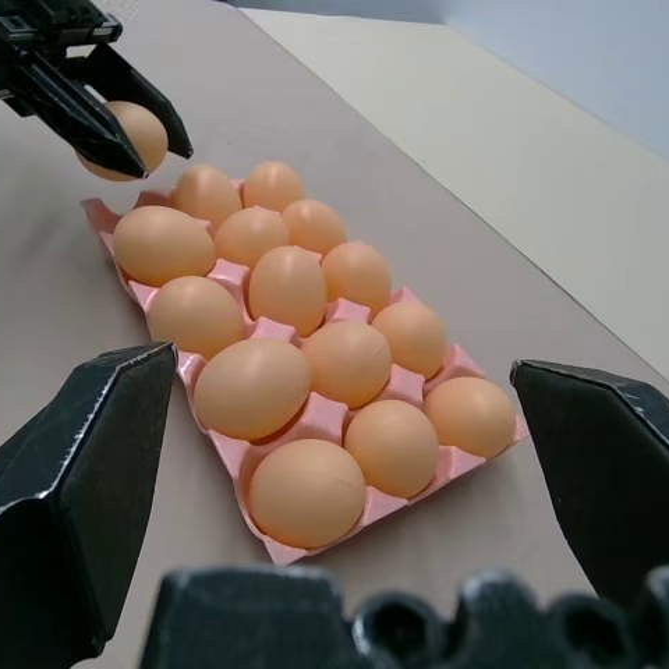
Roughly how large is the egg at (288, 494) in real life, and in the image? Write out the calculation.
True size ≈ 4.2 cm
Opposite edges: (248, 494), (364, 494)
Apparent size = 364 - 248 = 116 px
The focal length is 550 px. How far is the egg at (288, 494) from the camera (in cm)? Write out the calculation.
Depth = focal length · true size / apparent size = 550 · 4.2 / 116 = 19.9 cm
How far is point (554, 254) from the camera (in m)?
0.434
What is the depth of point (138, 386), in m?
0.080
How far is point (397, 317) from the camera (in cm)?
26.8
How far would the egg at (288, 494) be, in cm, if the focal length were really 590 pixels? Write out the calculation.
Depth = focal length · true size / apparent size = 590 · 4.2 / 116 = 21.4 cm
